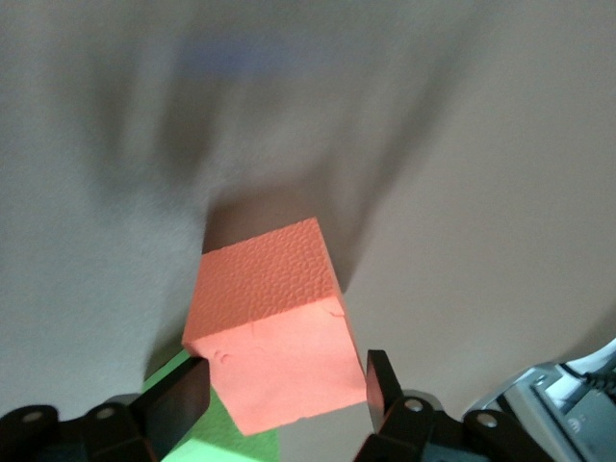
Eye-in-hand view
I need to know whether the green cube @ (225, 433) is less than 8 centimetres from the hand's fingertips.
Yes

